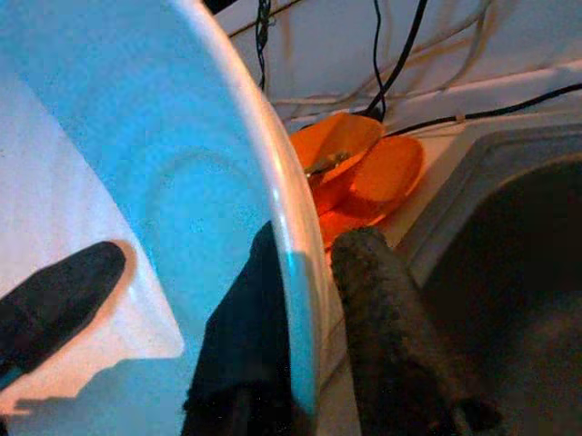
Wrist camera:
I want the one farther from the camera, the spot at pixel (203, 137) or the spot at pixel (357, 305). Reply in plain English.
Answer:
When the spot at pixel (203, 137) and the spot at pixel (357, 305) are compared by camera distance, the farther is the spot at pixel (203, 137).
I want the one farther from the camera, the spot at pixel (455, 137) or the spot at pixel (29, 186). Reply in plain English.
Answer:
When the spot at pixel (455, 137) and the spot at pixel (29, 186) are compared by camera distance, the farther is the spot at pixel (455, 137).
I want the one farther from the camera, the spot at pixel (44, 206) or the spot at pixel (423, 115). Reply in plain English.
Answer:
When the spot at pixel (44, 206) and the spot at pixel (423, 115) are compared by camera distance, the farther is the spot at pixel (423, 115).
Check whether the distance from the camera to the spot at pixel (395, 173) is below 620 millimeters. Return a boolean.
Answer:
true
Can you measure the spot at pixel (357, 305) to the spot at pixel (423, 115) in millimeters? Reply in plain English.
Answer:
The spot at pixel (357, 305) and the spot at pixel (423, 115) are 456 millimeters apart.
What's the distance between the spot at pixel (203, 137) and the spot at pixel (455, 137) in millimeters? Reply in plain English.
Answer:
In the real scene, the spot at pixel (203, 137) and the spot at pixel (455, 137) are separated by 371 millimeters, point to point.
